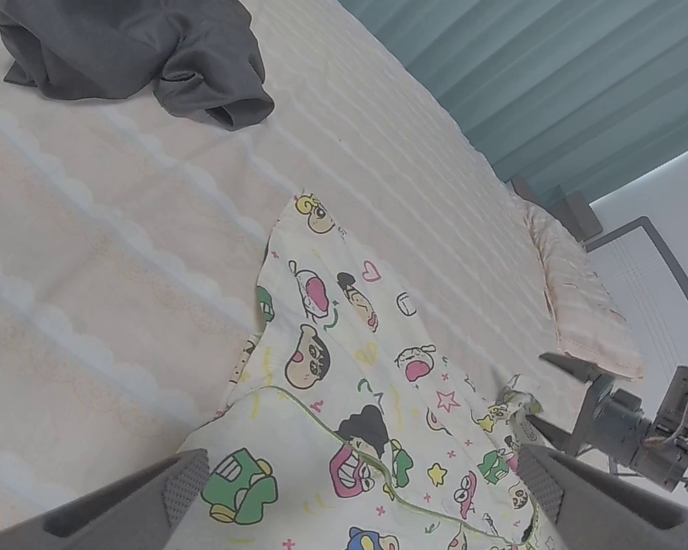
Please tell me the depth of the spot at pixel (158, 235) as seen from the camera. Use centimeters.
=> 21.3
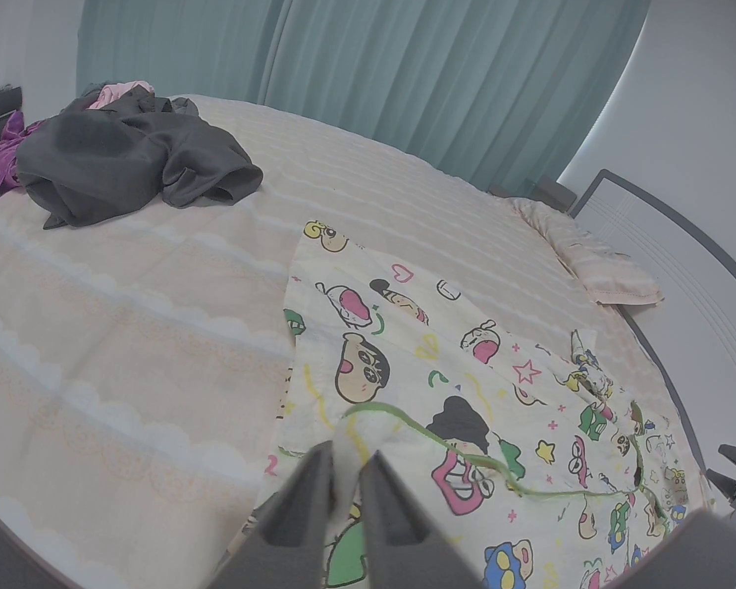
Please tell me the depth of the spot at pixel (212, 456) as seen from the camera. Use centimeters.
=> 9.5
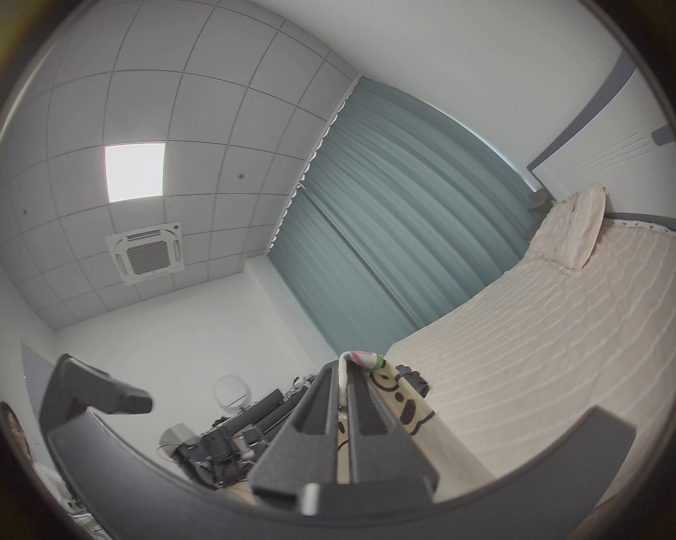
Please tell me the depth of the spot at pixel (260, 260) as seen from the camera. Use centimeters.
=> 334.5
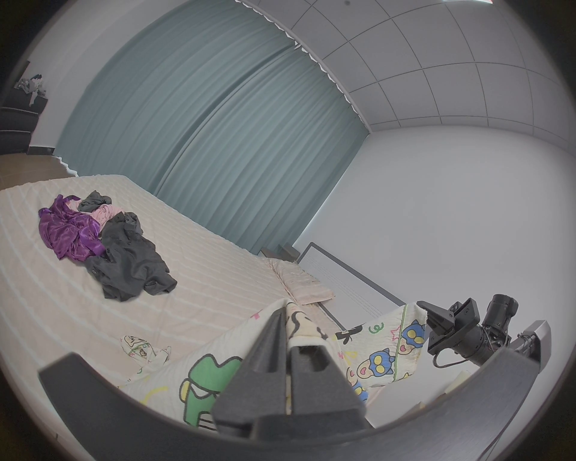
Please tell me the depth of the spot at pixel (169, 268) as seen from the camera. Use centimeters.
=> 53.0
